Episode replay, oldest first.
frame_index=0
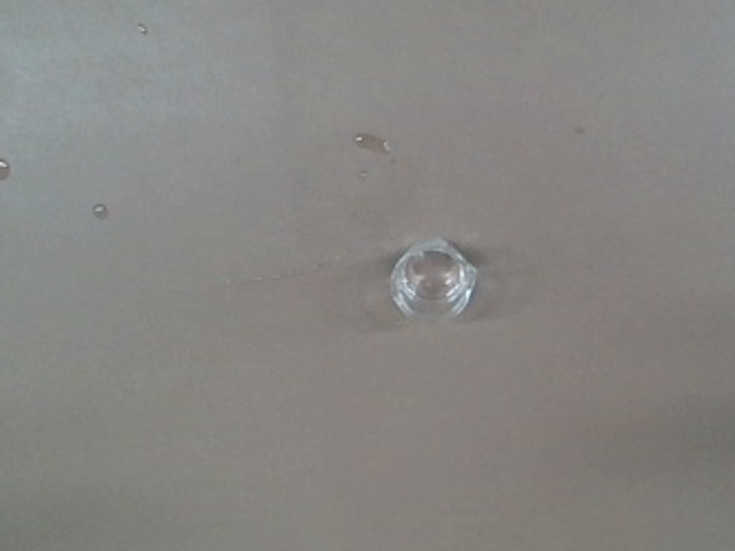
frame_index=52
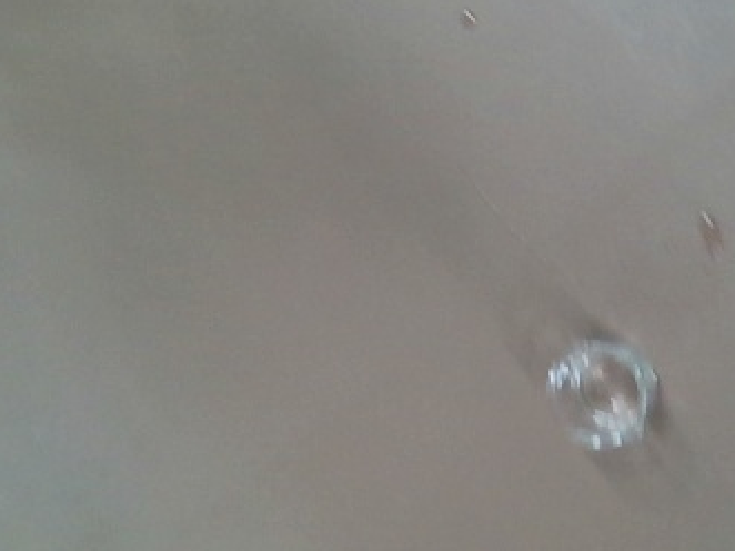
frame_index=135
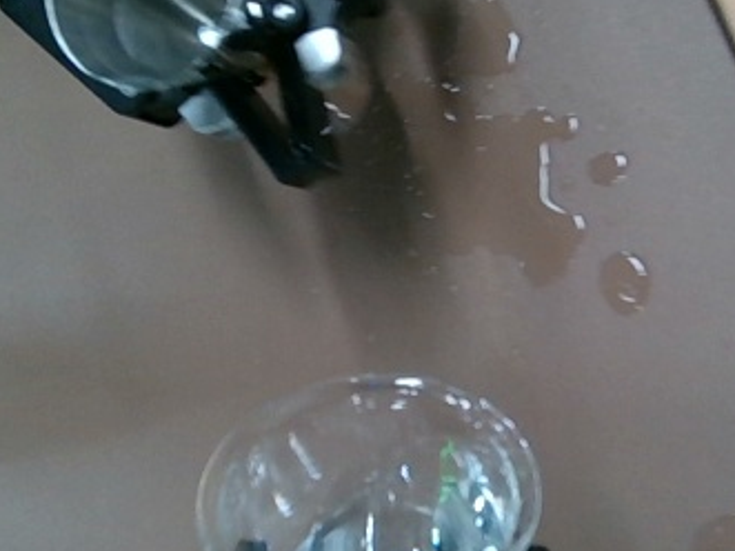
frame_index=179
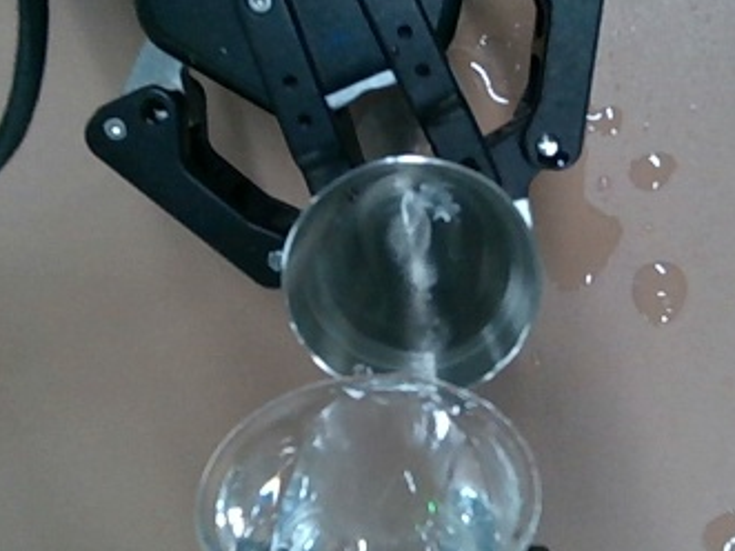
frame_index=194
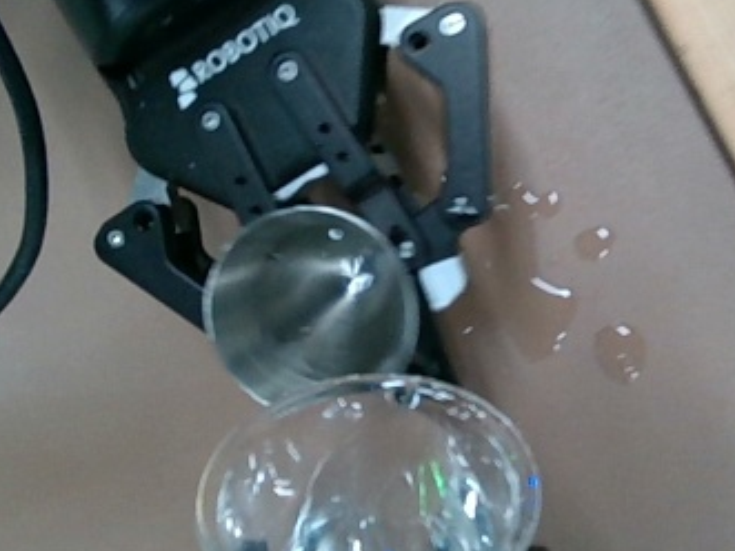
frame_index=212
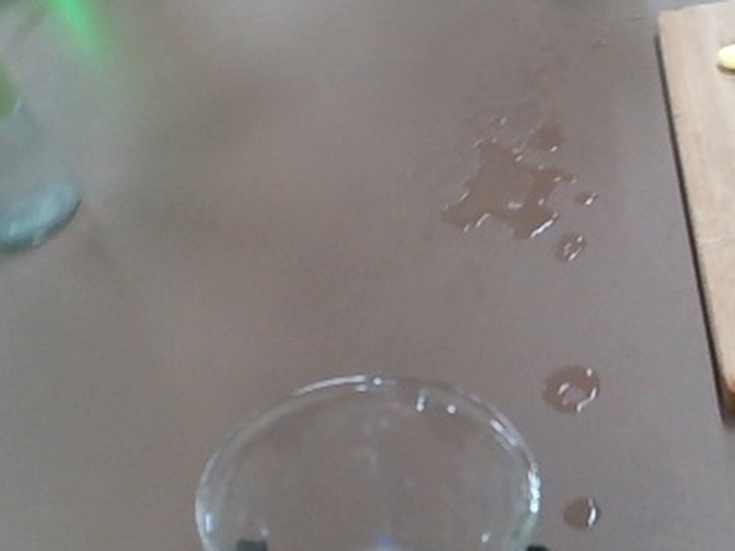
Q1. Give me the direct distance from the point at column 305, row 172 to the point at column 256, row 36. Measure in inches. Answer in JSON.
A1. {"answer_in": 8.8}

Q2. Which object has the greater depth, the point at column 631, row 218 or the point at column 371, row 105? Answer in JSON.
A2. {"answer": "point at column 371, row 105"}

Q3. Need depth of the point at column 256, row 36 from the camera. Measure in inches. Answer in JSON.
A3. {"answer_in": 29.5}

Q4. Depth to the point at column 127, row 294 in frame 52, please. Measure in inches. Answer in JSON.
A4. {"answer_in": 23.7}

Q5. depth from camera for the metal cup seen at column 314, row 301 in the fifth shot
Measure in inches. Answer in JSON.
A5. {"answer_in": 8.2}

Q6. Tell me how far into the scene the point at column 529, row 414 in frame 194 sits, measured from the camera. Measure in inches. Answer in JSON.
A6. {"answer_in": 12.4}

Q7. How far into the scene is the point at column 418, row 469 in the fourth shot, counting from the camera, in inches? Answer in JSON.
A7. {"answer_in": 5.8}

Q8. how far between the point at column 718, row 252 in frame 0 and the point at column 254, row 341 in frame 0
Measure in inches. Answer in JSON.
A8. {"answer_in": 12.5}

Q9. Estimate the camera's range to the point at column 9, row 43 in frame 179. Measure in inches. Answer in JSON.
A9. {"answer_in": 11.8}

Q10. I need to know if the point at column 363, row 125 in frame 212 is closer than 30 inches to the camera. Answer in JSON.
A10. {"answer": true}

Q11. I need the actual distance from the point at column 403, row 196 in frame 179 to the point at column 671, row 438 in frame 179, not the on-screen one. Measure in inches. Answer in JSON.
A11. {"answer_in": 7.4}

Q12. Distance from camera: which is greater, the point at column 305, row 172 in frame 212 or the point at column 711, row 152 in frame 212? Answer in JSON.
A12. {"answer": "point at column 305, row 172 in frame 212"}

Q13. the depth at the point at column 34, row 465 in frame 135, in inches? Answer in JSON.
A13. {"answer_in": 16.5}

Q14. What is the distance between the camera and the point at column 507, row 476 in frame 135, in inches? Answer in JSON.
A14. {"answer_in": 6.8}

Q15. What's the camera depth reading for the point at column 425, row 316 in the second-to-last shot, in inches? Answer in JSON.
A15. {"answer_in": 8.9}

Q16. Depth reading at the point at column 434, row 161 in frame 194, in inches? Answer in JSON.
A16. {"answer_in": 12.7}

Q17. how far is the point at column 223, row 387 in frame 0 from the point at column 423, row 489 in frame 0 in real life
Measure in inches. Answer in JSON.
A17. {"answer_in": 6.1}

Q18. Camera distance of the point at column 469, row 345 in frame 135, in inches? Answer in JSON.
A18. {"answer_in": 12.5}

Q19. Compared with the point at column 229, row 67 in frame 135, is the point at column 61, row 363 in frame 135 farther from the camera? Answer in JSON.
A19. {"answer": true}

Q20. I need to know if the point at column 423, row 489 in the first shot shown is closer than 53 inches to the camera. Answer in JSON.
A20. {"answer": true}

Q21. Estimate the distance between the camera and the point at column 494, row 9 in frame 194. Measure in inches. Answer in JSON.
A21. {"answer_in": 12.2}

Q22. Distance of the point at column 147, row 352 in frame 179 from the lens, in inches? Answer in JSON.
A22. {"answer_in": 12.5}

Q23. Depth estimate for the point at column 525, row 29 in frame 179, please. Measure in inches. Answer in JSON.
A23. {"answer_in": 10.5}

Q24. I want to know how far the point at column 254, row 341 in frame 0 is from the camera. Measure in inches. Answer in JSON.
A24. {"answer_in": 23.3}

